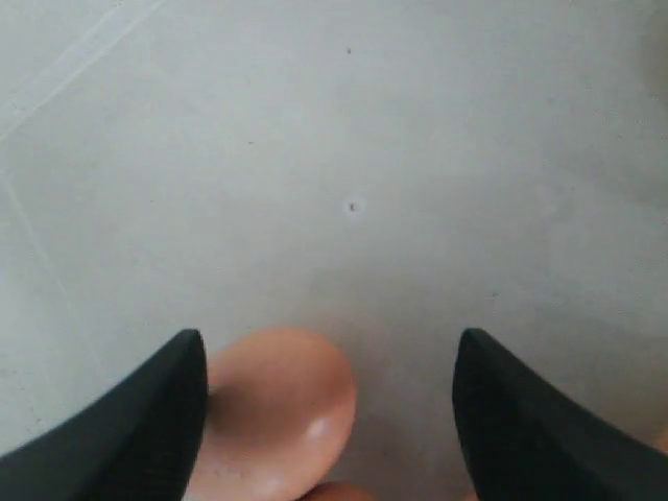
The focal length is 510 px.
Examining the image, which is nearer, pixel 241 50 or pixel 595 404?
pixel 595 404

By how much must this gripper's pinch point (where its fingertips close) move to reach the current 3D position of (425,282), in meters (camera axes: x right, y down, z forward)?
(0.028, -0.016, 0.032)

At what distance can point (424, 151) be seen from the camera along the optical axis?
152mm

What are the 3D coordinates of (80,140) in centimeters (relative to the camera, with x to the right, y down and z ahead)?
(-9.3, -3.3, 19.1)

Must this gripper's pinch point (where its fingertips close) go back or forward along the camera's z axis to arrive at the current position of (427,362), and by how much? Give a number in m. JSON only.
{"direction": "forward", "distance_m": 0.031}

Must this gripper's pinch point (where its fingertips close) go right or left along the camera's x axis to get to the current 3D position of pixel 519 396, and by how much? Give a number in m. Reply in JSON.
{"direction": "right", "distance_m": 0.032}

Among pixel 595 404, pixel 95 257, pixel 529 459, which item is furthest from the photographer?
pixel 95 257

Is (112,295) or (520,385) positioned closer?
(520,385)

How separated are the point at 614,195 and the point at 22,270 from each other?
0.20m

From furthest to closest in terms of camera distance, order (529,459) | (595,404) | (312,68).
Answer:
(312,68), (595,404), (529,459)

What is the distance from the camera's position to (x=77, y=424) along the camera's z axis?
0.08 meters

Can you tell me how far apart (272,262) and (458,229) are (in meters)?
0.06

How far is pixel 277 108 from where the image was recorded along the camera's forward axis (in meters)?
0.17

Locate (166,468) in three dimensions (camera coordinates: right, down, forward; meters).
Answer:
(-0.029, 0.042, 0.091)

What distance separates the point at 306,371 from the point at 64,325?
11.8cm

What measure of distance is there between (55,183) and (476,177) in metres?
0.15

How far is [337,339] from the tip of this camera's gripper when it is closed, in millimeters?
40

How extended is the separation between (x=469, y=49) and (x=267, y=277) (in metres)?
0.09

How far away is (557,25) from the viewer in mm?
141

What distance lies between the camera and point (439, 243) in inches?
5.93

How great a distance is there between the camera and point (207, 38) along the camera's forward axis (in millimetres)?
175

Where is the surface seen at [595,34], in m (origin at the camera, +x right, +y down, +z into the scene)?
(0.070, -0.052, 0.139)

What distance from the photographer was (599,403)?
13.7 centimetres

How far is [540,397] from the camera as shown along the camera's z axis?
3.47 inches

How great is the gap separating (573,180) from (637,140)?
0.02m

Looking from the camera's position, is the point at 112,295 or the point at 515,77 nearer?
the point at 515,77

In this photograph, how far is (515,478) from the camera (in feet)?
0.28
